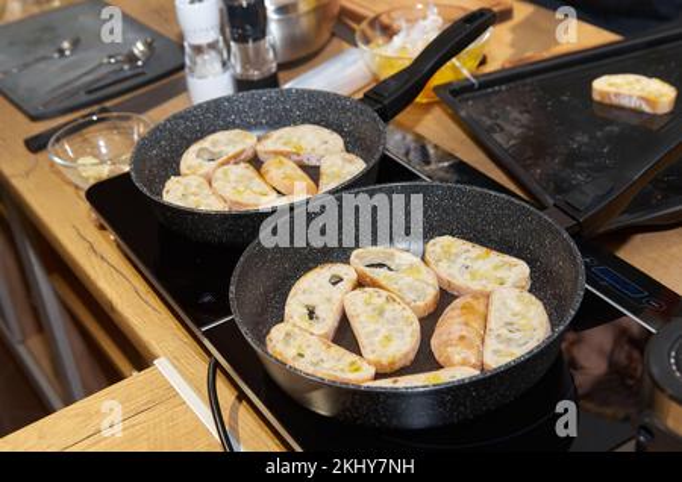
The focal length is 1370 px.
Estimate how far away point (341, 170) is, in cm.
129.4
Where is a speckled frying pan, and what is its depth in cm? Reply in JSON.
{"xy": [279, 115], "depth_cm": 140.7}
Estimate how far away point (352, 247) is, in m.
1.206
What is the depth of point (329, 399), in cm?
100.8
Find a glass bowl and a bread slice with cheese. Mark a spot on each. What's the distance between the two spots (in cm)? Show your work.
Glass bowl: pixel (97, 146), depth ~ 150.9 cm
Bread slice with cheese: pixel (426, 378), depth ~ 103.5 cm
Difference across the image ~ 39.2 cm
Depth difference = 150.9 - 103.5 = 47.4 cm
Distance = sqrt(difference across the image**2 + depth difference**2) = sqrt(39.2**2 + 47.4**2) = 61.5 cm
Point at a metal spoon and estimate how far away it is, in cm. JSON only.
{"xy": [111, 61], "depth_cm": 169.7}
